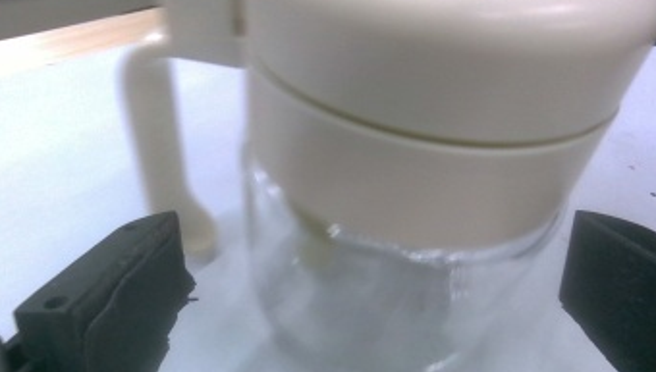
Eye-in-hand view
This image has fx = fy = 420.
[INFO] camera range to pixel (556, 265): 0.17 m
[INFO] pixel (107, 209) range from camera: 0.17 m
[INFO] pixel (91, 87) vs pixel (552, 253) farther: pixel (91, 87)
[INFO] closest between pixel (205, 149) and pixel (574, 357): pixel (574, 357)
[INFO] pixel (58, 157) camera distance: 0.19 m
